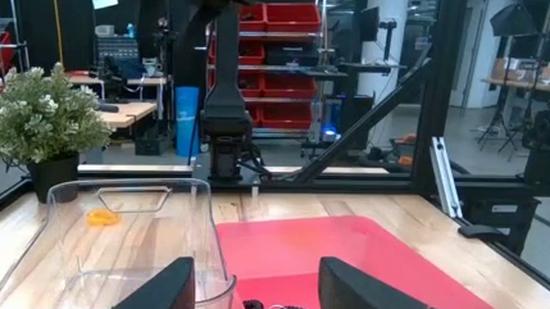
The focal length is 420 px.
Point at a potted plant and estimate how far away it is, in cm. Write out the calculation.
Pixel: (45, 126)
Edges: (5, 160), (74, 90)
Span in pixels = sqrt((74 - 5)**2 + (160 - 90)**2) = 98 px
Actual span ~ 15.3 cm
Distance from the camera = focal length * actual span / span in pixels = 420 * 15.3 / 98 = 65.6 cm
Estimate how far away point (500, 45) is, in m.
3.686
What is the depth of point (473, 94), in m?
3.862
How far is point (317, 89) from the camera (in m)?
3.593
